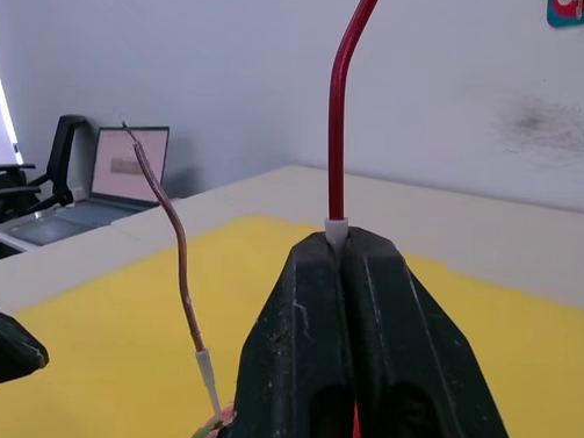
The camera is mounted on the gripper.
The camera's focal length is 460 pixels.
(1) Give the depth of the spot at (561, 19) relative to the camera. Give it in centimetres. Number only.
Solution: 56.8
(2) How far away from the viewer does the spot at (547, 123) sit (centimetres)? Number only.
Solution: 61.8
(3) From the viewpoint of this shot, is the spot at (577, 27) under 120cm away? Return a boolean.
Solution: true
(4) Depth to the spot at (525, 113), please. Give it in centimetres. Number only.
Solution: 63.6
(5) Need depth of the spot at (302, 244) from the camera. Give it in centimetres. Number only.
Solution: 8.5
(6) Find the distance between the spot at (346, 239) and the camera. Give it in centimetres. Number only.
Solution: 8.8
